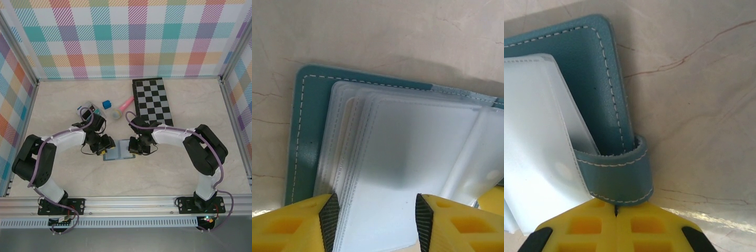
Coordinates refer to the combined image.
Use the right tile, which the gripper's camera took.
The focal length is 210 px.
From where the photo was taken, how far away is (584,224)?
0.225ft

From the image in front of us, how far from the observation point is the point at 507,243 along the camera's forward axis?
166mm

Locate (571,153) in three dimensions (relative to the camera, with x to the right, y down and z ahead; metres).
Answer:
(-0.022, 0.010, 0.074)

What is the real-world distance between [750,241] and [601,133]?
0.071 metres

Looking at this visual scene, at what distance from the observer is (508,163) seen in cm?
9.1

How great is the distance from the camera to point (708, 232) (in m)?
0.088

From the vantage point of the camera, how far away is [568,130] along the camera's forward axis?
0.233ft

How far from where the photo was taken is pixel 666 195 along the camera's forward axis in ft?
0.286

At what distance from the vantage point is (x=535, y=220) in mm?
103

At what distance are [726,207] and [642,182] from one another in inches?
1.36

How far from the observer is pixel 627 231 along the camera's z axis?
6.0cm

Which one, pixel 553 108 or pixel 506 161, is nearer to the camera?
pixel 553 108

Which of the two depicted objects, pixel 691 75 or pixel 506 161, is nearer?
pixel 691 75

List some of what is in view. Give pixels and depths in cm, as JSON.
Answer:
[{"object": "strap", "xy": [620, 176], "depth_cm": 7.0}]

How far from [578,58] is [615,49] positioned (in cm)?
1.3

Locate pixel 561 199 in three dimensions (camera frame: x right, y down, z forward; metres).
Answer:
(-0.031, 0.033, 0.091)

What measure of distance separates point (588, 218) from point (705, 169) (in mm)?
44
